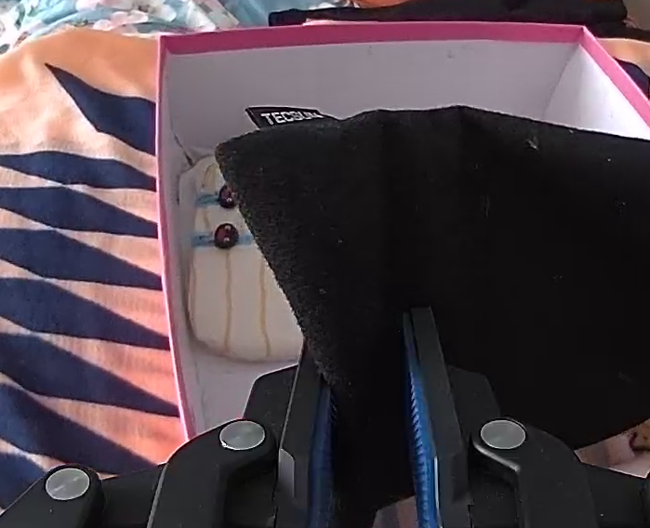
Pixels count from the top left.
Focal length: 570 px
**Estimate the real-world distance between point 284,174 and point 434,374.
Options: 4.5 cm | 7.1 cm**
4.5 cm

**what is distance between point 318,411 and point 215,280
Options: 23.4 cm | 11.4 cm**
23.4 cm

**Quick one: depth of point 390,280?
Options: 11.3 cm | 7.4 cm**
11.3 cm

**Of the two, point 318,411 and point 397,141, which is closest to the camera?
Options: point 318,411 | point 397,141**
point 318,411

